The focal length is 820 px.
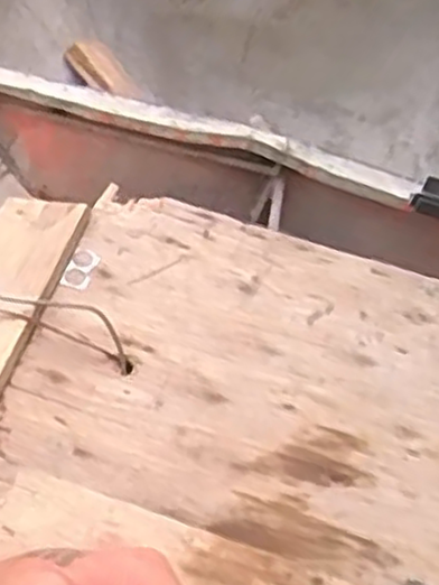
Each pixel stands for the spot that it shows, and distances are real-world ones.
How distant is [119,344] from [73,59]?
0.62 meters

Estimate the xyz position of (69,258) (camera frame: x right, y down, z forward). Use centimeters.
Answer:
(-13.7, -3.2, 74.0)

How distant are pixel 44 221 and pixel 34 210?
0.059ft

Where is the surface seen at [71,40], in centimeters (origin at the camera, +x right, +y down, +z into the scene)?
(-21.9, -37.3, 118.0)

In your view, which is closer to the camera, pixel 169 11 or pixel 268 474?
pixel 268 474

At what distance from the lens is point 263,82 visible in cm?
147.7

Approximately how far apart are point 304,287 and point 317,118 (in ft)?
2.54

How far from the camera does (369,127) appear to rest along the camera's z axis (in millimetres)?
1448

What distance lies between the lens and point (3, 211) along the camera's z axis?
0.77 metres

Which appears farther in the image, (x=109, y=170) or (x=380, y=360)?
(x=109, y=170)

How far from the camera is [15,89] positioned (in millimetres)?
848

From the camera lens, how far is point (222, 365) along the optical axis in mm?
707

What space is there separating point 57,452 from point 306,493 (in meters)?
0.20

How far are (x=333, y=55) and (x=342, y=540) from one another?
1.00 metres

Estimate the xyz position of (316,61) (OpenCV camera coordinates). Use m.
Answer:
(0.170, -0.409, 1.448)

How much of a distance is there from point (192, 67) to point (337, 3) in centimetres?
27.6

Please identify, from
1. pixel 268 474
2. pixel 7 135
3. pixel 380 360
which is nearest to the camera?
pixel 268 474

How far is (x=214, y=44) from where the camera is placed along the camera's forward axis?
1.44m

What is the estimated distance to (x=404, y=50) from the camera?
1.39m

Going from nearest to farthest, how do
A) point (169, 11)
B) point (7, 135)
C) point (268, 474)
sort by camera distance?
point (268, 474) → point (7, 135) → point (169, 11)

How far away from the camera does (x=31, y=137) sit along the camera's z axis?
969 millimetres

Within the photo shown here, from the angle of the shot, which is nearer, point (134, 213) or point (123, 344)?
point (123, 344)

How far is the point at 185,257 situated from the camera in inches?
30.36
